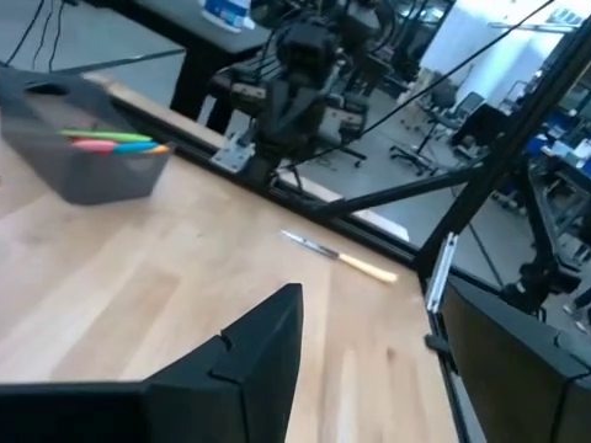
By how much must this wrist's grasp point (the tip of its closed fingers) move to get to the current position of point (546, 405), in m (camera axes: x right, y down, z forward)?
(0.019, 0.009, -0.049)

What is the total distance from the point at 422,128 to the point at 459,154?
0.603 metres

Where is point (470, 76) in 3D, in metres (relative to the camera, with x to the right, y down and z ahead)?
(2.206, -1.819, 4.820)

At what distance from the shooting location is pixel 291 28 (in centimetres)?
47.7

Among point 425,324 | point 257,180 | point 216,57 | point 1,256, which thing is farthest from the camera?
point 216,57

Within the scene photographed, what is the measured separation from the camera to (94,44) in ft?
11.000

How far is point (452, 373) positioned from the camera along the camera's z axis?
55.2cm

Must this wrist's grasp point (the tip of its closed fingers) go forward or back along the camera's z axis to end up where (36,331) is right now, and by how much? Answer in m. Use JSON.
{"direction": "forward", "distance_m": 0.246}

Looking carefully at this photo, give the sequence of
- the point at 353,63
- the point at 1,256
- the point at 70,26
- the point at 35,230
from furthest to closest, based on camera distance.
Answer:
the point at 70,26 > the point at 353,63 > the point at 35,230 > the point at 1,256

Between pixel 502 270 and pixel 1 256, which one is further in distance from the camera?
pixel 502 270

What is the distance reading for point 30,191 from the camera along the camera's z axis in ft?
1.609

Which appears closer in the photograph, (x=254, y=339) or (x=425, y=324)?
(x=254, y=339)

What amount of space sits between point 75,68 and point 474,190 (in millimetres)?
3011

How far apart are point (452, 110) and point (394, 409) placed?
5.128 meters

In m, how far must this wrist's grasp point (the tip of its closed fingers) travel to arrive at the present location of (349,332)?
0.443

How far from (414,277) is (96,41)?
144.12 inches

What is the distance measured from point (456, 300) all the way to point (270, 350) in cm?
4.7

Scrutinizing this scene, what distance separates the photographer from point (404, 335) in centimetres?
57.6

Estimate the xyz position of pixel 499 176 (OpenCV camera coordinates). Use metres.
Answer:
(0.354, -0.078, 0.661)

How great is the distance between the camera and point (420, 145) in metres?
4.837

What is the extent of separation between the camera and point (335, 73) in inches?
19.86

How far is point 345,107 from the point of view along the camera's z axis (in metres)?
0.497

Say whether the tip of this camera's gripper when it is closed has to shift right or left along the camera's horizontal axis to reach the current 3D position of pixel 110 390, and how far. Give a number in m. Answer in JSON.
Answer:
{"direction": "left", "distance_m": 0.037}

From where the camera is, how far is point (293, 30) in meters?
0.476

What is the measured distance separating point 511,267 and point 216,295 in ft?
12.196

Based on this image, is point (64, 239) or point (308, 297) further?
point (308, 297)

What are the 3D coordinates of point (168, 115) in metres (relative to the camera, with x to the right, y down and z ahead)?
(-0.255, -0.215, 0.833)
